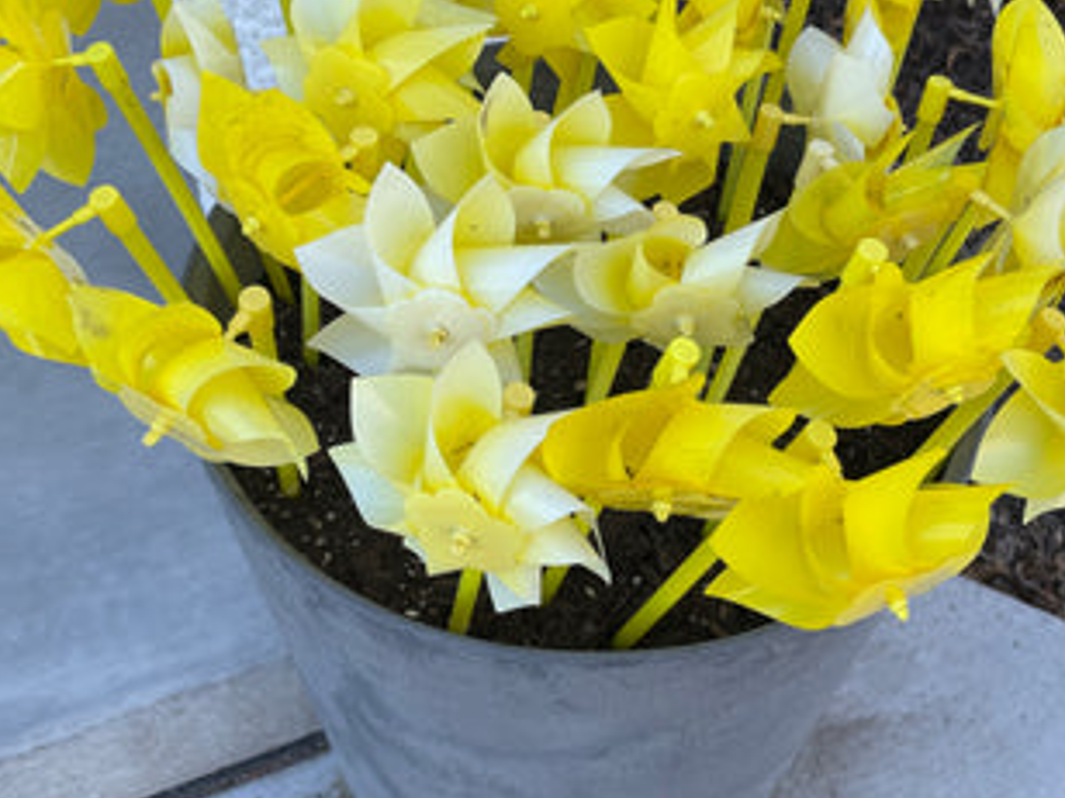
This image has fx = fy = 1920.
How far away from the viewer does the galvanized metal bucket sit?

40.3 inches or so.

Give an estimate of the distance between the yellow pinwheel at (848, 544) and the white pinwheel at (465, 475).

Close to 6.2 inches.

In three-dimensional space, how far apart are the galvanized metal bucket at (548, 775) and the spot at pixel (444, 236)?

Somewhere around 14.4 inches.

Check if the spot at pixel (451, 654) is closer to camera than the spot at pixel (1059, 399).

no

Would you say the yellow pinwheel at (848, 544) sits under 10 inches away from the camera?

no

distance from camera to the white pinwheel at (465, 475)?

Depth: 30.9 inches.

